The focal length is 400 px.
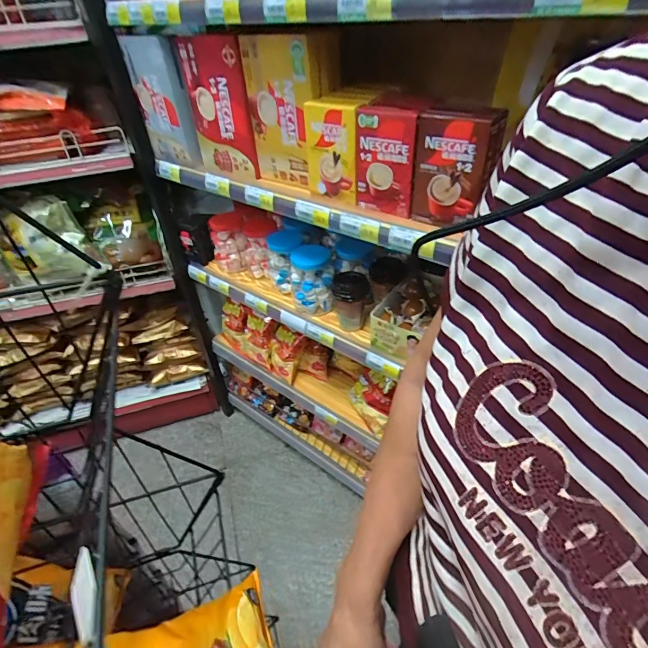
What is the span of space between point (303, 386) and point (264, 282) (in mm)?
313

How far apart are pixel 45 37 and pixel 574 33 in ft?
5.146

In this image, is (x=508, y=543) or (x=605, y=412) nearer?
(x=605, y=412)

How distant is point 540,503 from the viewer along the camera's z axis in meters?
0.201

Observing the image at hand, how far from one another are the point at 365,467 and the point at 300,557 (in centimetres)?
32.0

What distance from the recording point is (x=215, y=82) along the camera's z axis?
783 mm

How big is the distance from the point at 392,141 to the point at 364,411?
670 mm

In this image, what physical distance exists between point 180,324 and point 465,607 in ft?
4.484

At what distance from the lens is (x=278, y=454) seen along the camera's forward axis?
145.0 centimetres

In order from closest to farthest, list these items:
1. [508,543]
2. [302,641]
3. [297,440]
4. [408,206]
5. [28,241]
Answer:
1. [508,543]
2. [408,206]
3. [302,641]
4. [28,241]
5. [297,440]

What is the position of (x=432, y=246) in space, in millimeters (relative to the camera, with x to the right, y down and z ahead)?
(164, -117, 613)

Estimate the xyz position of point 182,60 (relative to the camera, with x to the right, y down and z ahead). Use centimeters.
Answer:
(-28.9, -53.9, 82.7)

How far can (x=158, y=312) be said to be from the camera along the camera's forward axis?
142.8cm

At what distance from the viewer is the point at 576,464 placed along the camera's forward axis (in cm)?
18.8

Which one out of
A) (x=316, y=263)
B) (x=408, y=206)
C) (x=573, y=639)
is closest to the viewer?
(x=573, y=639)

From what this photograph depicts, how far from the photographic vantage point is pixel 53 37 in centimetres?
128.7

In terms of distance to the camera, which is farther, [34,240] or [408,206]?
[34,240]

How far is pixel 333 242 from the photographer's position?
1.022m

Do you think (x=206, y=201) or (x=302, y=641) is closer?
(x=302, y=641)

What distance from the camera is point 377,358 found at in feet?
2.773

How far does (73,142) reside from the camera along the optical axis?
1068mm

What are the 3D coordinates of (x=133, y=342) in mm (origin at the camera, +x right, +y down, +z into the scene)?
(-679, 65, 1446)

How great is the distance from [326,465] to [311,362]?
0.391 m
